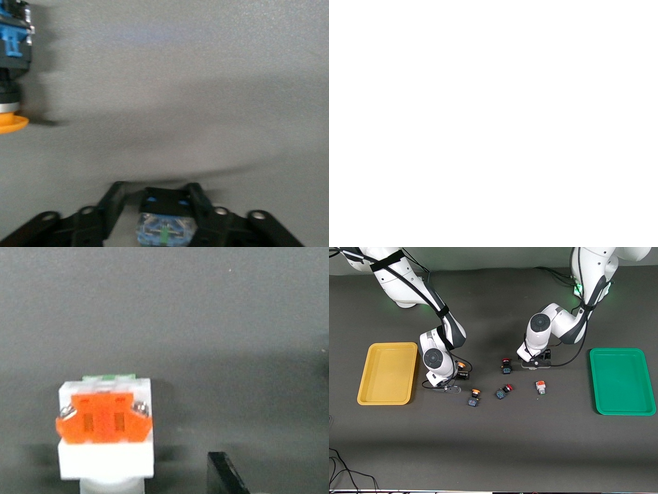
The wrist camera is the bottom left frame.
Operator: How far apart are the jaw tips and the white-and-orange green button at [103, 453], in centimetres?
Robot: 3.1 centimetres.
